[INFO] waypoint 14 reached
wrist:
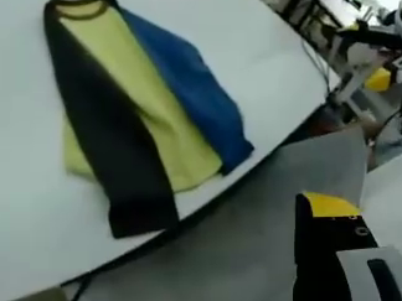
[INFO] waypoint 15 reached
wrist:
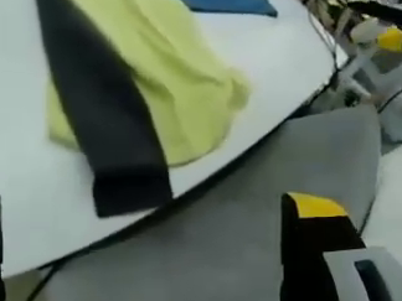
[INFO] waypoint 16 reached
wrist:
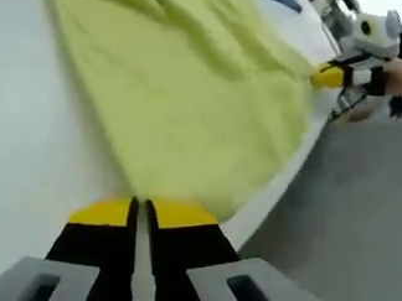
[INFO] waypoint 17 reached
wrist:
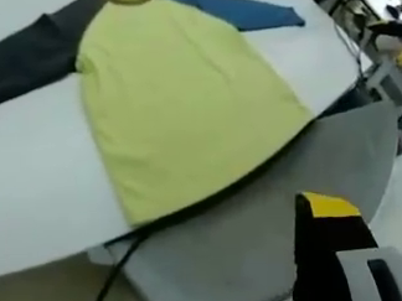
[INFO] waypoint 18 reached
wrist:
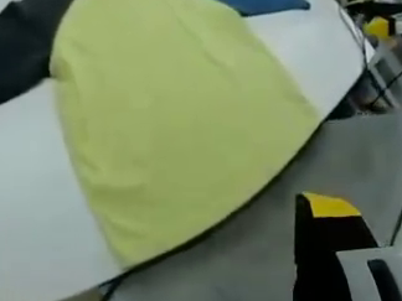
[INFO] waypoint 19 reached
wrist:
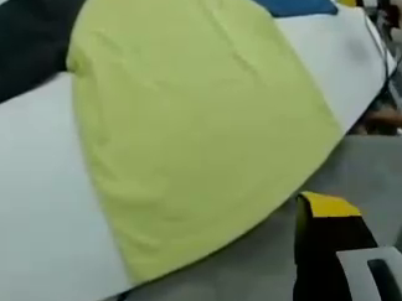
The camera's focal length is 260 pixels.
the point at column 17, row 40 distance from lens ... 8.8 in
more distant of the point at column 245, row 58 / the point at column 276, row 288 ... the point at column 245, row 58
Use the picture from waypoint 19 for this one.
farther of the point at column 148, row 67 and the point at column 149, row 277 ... the point at column 148, row 67
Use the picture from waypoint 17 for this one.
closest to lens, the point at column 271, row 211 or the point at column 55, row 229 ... the point at column 55, row 229
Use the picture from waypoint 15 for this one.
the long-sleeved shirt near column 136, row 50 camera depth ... 13.3 in
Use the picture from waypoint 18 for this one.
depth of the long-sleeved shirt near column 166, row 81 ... 12.9 in
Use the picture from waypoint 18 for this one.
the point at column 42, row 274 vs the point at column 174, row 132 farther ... the point at column 174, row 132
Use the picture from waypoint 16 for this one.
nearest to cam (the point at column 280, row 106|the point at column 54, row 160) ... the point at column 54, row 160
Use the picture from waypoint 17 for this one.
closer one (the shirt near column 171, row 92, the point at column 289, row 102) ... the shirt near column 171, row 92
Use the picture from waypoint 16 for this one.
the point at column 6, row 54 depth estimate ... 4.5 in
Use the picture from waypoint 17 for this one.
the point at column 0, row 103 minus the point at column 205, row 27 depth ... -8.1 in
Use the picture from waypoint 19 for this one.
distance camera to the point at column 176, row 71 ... 11.8 in
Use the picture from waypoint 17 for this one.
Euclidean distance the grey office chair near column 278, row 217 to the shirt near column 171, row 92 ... 9.7 in
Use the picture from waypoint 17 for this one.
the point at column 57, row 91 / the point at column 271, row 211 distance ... 13.7 in
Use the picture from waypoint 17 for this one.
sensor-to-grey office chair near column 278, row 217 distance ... 14.4 in
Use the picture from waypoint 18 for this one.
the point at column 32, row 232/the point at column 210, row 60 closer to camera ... the point at column 32, row 232
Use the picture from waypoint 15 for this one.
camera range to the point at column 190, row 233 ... 12.0 in
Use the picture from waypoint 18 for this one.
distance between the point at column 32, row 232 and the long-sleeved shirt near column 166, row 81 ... 9.5 in
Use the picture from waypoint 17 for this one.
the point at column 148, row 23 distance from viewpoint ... 17.1 in
